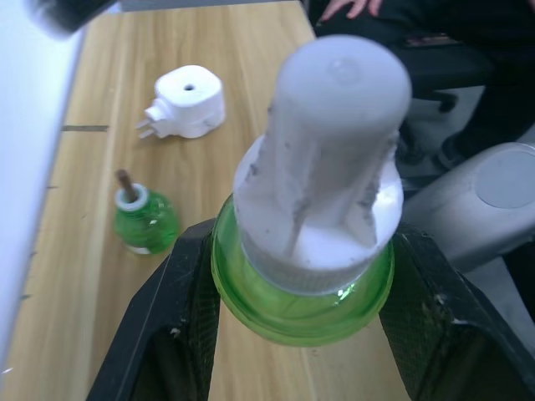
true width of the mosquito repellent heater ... 66 mm
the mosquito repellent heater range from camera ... 299 mm
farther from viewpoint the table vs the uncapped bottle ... the table
